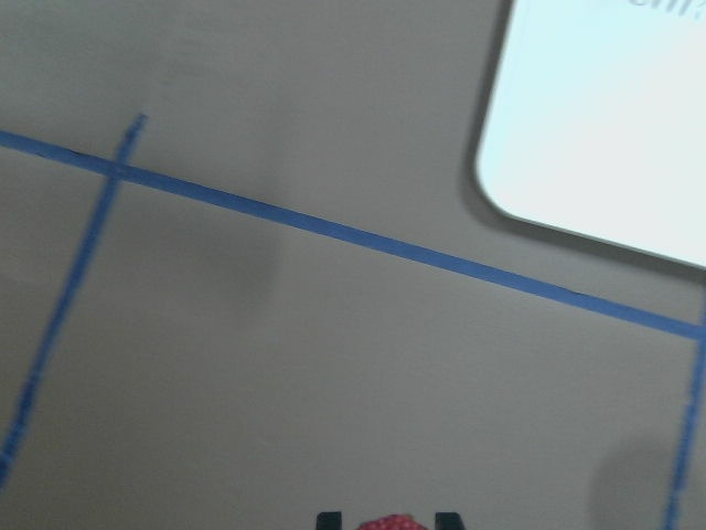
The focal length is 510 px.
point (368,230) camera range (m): 0.331
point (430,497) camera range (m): 0.312
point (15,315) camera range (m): 0.305
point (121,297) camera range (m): 0.312
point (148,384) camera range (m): 0.307
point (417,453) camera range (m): 0.315
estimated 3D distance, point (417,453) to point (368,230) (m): 0.142
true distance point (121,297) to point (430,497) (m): 0.224
